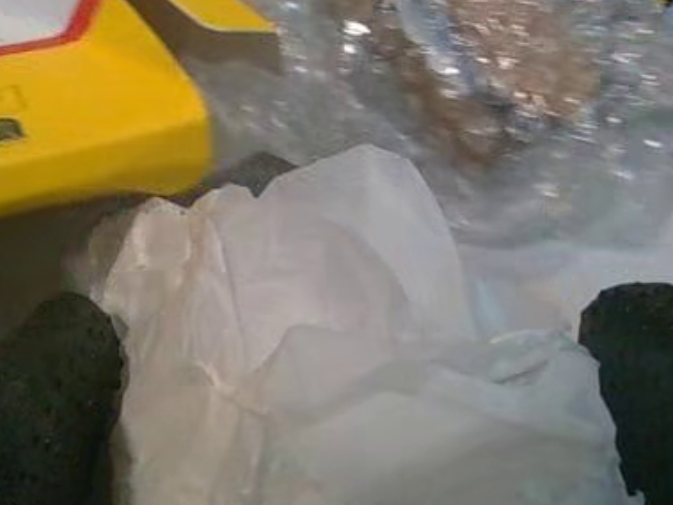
**Question:** Let me know the depth of the point at (602, 253). (in cm)
**Answer:** 13.7 centimeters

**Question:** For this image, determine the depth of the point at (235, 88). (in cm)
**Answer:** 12.4 centimeters

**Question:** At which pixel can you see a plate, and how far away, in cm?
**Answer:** I can't find the plate in this picture.

